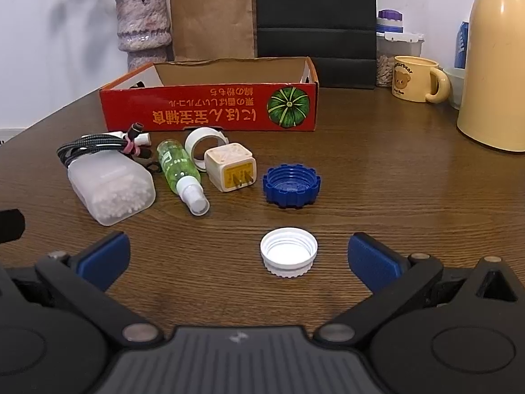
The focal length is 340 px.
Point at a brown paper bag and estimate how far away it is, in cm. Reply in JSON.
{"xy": [210, 6], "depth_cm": 72.0}
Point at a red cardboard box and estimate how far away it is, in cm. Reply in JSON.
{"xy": [260, 93], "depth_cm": 45.2}
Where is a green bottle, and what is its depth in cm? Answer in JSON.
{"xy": [180, 170], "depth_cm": 32.4}
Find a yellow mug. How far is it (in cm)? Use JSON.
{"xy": [415, 73], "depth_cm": 56.6}
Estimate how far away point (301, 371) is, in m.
0.05
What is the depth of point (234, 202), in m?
0.32
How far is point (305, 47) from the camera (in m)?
0.67
